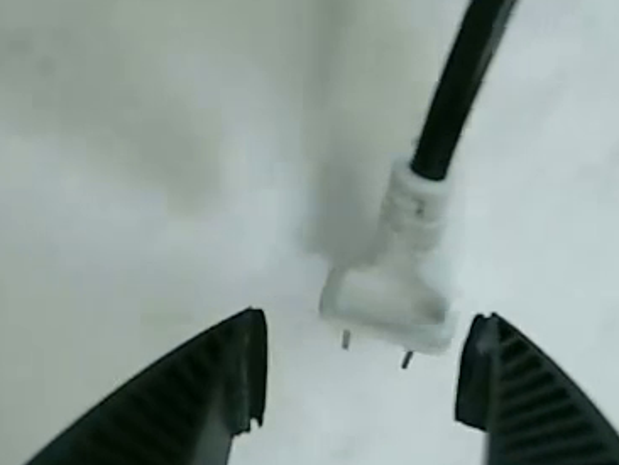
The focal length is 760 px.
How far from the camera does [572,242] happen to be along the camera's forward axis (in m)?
0.137

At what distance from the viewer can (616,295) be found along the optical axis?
14.2 centimetres

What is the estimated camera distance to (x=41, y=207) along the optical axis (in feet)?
0.464

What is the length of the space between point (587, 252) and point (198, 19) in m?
0.079

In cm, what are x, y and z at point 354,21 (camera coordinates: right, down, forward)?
(0.7, -3.3, 11.9)

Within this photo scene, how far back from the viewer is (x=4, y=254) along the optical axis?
148 mm

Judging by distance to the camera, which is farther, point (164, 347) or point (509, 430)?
point (164, 347)

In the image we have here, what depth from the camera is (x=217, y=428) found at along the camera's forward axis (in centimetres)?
11.0

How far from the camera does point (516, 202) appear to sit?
13.4cm

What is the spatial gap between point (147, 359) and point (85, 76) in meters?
0.061

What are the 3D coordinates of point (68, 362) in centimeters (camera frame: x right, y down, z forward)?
(-5.1, 2.7, 16.1)

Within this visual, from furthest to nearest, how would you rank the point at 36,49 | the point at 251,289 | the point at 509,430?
the point at 251,289 → the point at 36,49 → the point at 509,430

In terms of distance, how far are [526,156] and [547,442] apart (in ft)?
0.170

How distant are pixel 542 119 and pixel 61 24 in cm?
7.9

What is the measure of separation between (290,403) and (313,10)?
8.3 cm

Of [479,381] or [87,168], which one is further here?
[87,168]

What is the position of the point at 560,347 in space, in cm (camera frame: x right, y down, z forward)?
(4.9, 2.3, 14.9)

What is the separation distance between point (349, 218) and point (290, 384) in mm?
42

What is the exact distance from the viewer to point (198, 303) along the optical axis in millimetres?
150

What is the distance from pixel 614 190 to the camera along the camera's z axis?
13.1cm

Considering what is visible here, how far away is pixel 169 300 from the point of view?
0.494 feet

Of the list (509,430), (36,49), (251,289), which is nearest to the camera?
(509,430)

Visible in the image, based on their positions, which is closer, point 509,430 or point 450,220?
point 509,430
